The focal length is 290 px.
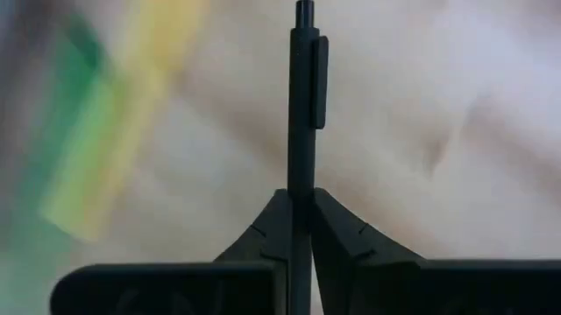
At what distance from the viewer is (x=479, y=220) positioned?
0.507 ft

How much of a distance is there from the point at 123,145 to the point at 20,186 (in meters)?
0.055

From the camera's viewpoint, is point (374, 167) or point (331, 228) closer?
point (331, 228)

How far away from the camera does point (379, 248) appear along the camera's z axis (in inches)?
2.45

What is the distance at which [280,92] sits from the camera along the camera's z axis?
0.151 metres

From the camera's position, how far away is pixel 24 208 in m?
0.144

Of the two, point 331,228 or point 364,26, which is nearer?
point 331,228

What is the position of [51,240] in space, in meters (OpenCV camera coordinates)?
(-0.117, 0.042, 0.144)

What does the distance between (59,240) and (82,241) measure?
0.012 m

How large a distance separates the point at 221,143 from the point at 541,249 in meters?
0.184

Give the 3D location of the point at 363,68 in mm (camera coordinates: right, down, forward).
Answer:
(45, -48, 153)

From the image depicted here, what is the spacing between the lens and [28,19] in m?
0.144

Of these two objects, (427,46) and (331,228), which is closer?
(331,228)

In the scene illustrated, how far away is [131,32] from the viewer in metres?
0.148

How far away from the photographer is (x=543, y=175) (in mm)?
156

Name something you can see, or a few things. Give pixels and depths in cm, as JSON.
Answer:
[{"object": "dark pen", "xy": [302, 97], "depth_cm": 9.2}]

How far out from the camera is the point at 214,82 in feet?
0.490

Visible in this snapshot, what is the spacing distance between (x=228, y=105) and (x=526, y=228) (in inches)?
6.93
